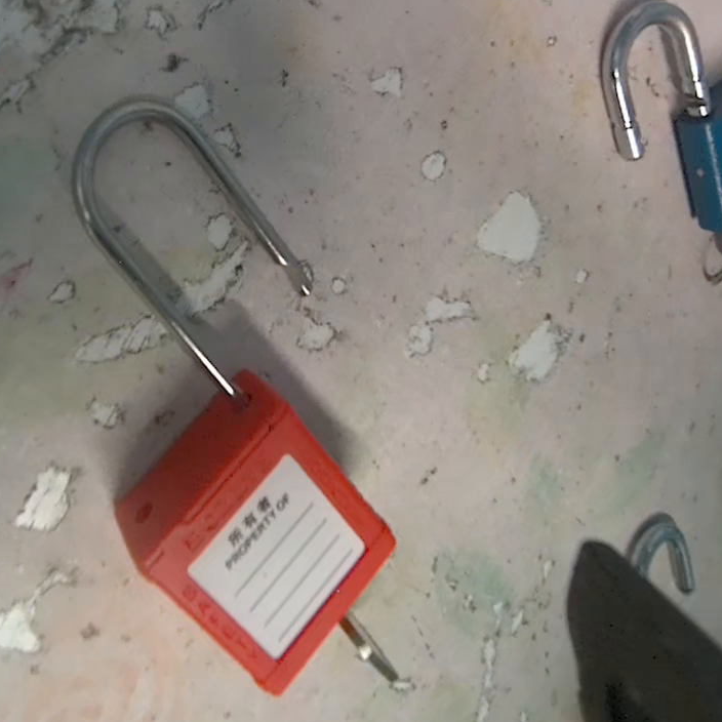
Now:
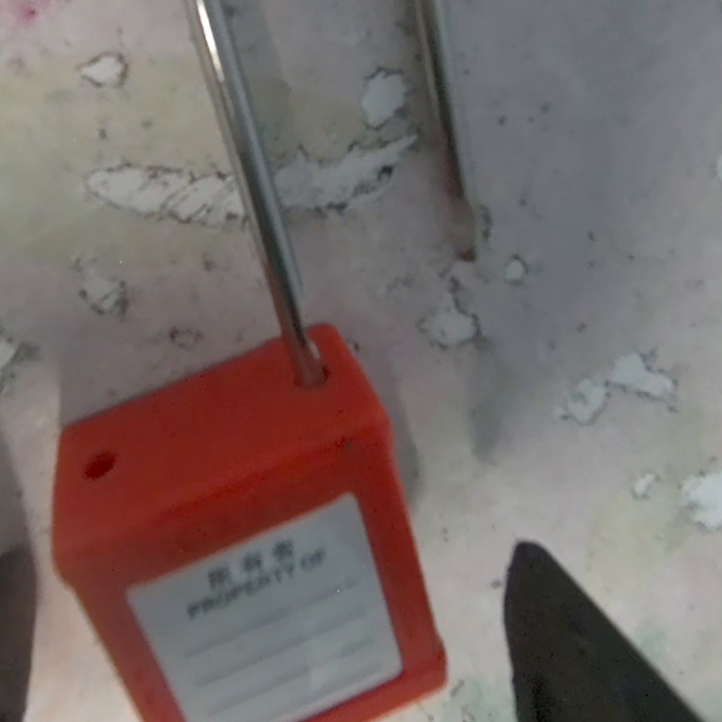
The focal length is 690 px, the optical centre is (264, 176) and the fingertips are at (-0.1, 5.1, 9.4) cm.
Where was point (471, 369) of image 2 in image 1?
[341, 354]
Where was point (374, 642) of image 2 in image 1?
[341, 536]
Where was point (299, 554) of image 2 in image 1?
[274, 502]
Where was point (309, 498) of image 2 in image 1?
[264, 468]
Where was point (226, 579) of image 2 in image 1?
[239, 537]
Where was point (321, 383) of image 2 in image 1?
[248, 403]
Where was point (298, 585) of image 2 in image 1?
[282, 521]
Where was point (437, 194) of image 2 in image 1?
[273, 266]
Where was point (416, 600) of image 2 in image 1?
[354, 499]
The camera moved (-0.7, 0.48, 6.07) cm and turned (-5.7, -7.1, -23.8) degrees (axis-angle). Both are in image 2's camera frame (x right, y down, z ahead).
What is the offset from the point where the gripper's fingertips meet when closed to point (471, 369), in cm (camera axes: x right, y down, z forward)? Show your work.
Match in image 1: (341, 354)
Lens distortion: small, but non-square pixels can throw off triangulation
Estimated depth ~ 10.3 cm
Right of the camera ~ 3.1 cm
Down from the camera ~ 2.7 cm
Offset = (right, down, depth) - fingertips = (3.1, 2.7, 10.3) - (-0.1, 5.1, 9.4) = (3.2, -2.4, 0.9) cm
If I closed now, would that point be between the fingertips? no
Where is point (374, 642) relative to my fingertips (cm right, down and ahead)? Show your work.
Match in image 1: (341, 536)
Lens distortion: small
Without the rotation = (341, 536) rotated by (5.7, 7.1, 23.8) degrees = (287, 474)
Parallax in y = 474 - 642 = -168 px
Pixels from centre = 474 - 176 = 298 px
Depth = (focal length * move down - pixels from centre * move ahead) / parallax = (690 * 0.48 - 298 * 6.07) / (-168) = (331.2 - 1808.86) / (-168) = -1477.66 / (-168) = 8.8 cm
Right of the camera ~ 1.4 cm
Down from the camera ~ 5.5 cm
Offset = (right, down, depth) - fingertips = (1.4, 5.5, 8.8) - (-0.1, 5.1, 9.4) = (1.5, 0.4, -0.6) cm
If I closed now, would that point be between the fingertips? yes
